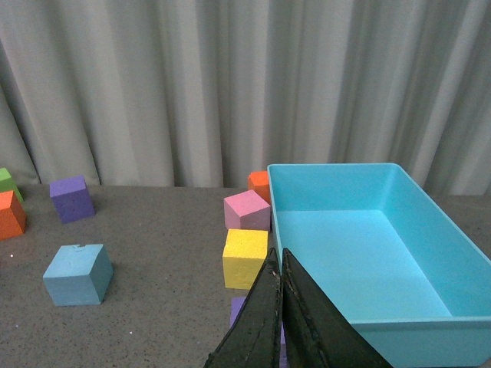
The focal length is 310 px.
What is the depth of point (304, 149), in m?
0.687
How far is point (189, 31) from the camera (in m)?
0.533
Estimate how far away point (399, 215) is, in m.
0.540
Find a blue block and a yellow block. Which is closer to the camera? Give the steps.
Blue block: at (77, 276), depth ≈ 38.5 cm
Yellow block: at (246, 245), depth ≈ 42.4 cm
Compare the depths: 38.5 < 42.4
Closer to the camera: blue block
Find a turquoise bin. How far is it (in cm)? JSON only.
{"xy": [408, 279], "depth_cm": 45.3}
